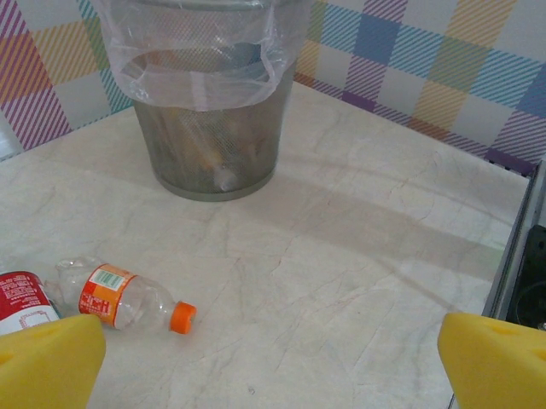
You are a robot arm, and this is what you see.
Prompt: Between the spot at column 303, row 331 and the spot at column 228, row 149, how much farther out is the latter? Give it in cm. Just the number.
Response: 6.5

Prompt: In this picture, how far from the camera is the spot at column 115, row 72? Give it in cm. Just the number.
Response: 34.6

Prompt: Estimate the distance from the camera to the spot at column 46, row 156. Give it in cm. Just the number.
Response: 56.2

